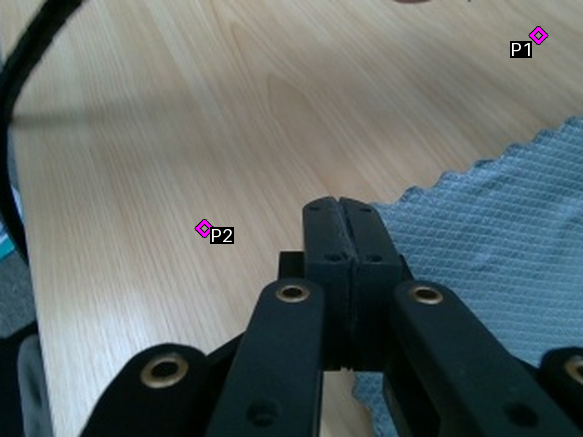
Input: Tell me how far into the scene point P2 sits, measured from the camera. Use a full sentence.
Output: From where the picture was taken, point P2 is about 17.7 cm away.
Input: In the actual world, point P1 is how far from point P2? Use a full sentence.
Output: Point P1 and point P2 are 26.1 cm apart.
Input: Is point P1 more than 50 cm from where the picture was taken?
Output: No
